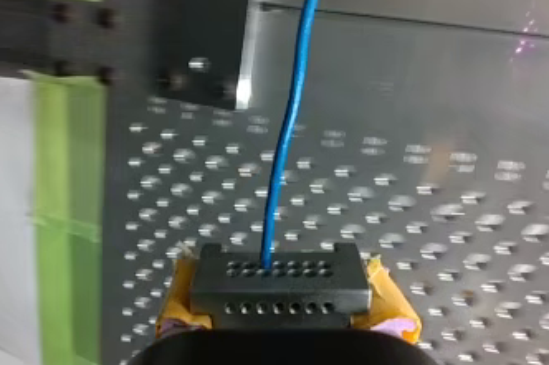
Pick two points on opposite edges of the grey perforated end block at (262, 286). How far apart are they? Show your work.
True span ≈ 3.9 cm
Opposite edges: (192, 286), (367, 286)
Span in pixels = 367 − 192 = 175 px
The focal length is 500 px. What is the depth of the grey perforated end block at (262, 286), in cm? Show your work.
Distance = focal length × true span ÷ span in pixels = 500 × 3.9 ÷ 175 = 11.1 cm
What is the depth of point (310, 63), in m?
0.236
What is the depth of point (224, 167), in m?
0.268
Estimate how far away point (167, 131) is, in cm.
27.3
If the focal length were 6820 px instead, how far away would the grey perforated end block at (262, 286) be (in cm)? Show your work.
Distance = focal length × true span ÷ span in pixels = 6820 × 3.9 ÷ 175 = 152.0 cm
